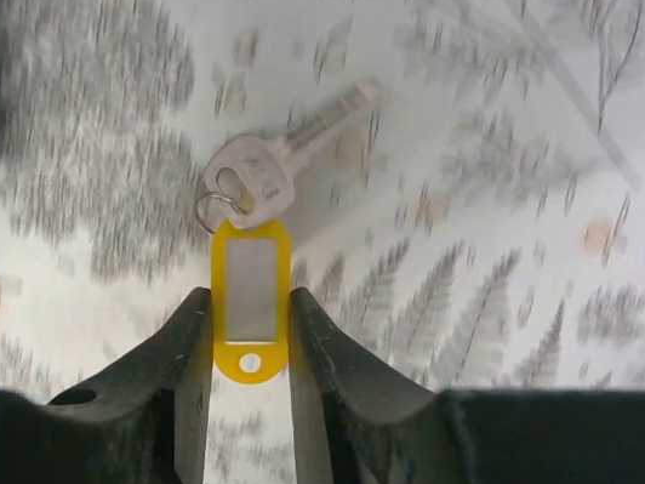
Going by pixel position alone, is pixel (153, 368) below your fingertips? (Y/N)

Y

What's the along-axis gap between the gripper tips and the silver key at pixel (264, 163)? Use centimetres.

2.5 centimetres

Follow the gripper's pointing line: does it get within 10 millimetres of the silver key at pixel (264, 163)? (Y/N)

N

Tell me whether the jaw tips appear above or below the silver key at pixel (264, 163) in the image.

below

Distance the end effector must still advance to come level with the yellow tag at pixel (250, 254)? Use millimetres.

10 millimetres

